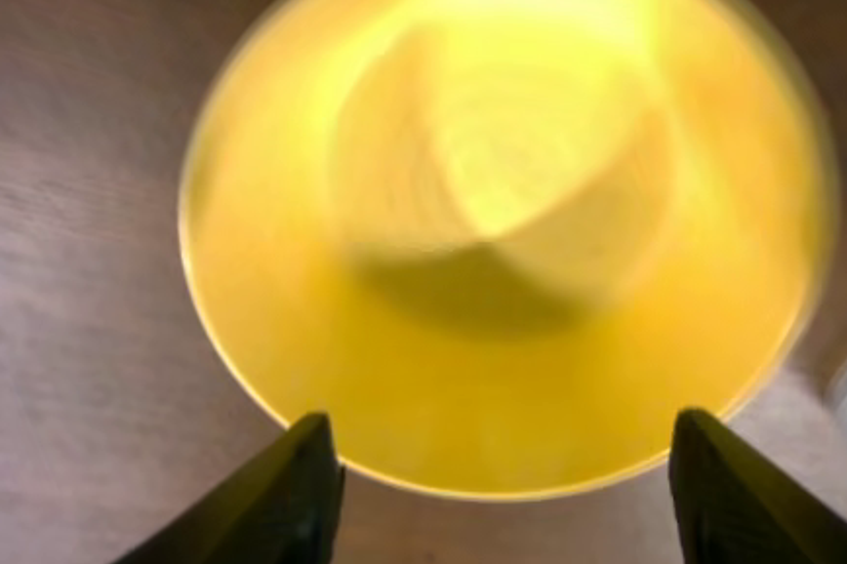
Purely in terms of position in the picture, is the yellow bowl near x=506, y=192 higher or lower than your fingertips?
Higher.
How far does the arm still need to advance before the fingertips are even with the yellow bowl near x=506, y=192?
3.1 in.
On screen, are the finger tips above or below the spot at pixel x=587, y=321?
Below.
